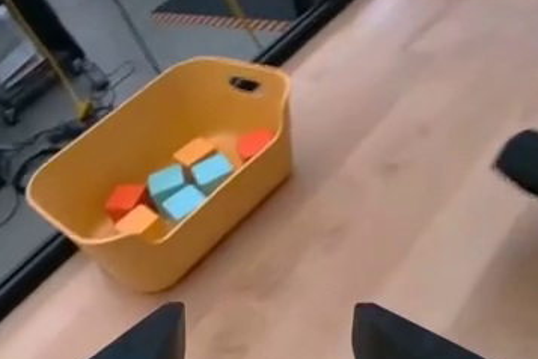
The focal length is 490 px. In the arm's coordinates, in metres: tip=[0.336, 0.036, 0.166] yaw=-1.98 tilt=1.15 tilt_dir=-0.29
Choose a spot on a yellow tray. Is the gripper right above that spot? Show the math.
Yellow tray: pixel (97, 217)
Spot straight below the gripper: below the picture
Error right in the picture ~ -0.172 m
Error up in the picture ~ 0.266 m
Picture right, in the arm's axes = (cos(yaw), sin(yaw)) = (cos(-1.98), sin(-1.98)) = (-0.398, -0.917)
Picture up, in the arm's axes = (-sin(yaw), cos(yaw)) = (0.917, -0.398)
Move = error right * picture right + error up * picture up = -0.172 * (-0.398, -0.917) + 0.266 * (0.917, -0.398) = (0.312, 0.052) m
Goal = tip + move = (0.336, 0.036) + (0.312, 0.052) = (0.648, 0.088) m
Distance to move = sqrt(0.312**2 + 0.052**2) = 0.316 m
Lined up (within 0.02 m)? 0.316 >= 0.02, so no
